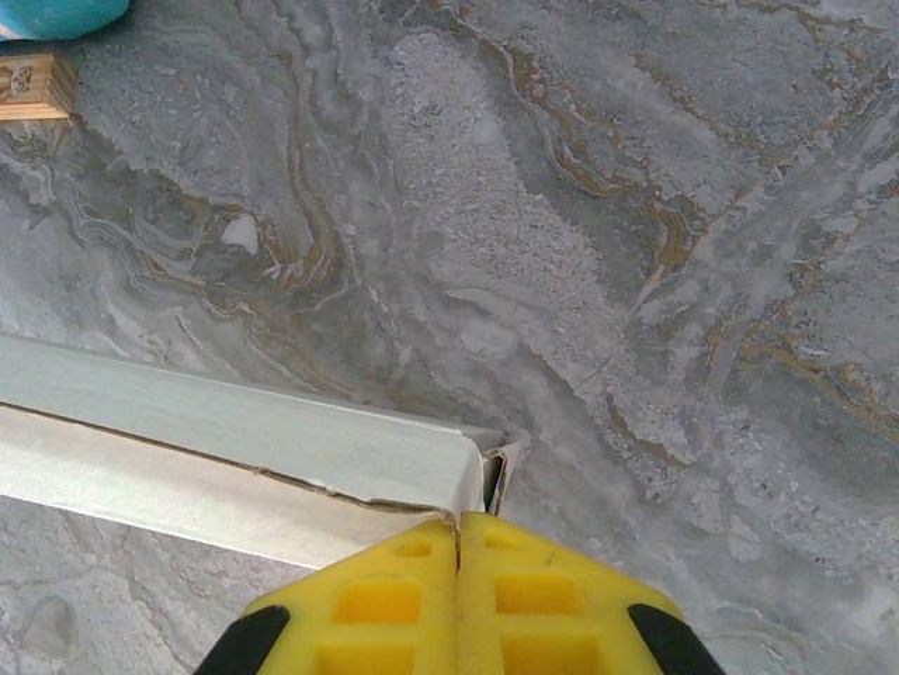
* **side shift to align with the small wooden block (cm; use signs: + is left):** +22.4
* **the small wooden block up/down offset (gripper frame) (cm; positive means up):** +7.2
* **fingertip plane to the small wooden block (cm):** 25.5
